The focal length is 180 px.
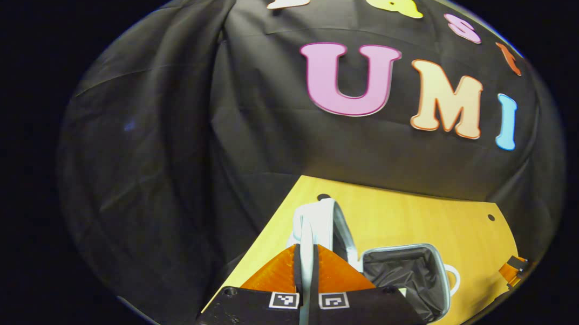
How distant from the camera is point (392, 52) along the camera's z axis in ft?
1.255

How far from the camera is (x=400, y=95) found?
45.9cm

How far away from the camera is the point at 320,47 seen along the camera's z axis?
46.2cm

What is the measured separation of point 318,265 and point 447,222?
2.430ft

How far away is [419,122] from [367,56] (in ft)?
1.053

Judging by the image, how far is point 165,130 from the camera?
50.9 centimetres

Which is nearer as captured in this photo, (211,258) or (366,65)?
(366,65)

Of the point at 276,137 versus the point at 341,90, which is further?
the point at 276,137

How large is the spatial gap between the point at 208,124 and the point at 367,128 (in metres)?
0.670

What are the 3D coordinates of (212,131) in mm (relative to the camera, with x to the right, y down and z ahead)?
(-362, -165, 741)

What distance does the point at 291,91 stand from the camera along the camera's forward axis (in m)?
0.595

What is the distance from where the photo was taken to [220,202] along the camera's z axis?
817mm

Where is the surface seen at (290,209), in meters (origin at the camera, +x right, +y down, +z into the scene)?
(0.000, 0.204, 0.641)

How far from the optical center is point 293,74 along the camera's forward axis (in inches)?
21.90

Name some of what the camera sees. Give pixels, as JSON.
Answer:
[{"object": "lid handle", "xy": [310, 224]}]

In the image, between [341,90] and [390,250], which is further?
[341,90]

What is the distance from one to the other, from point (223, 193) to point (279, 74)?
679mm

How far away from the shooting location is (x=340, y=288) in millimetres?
68
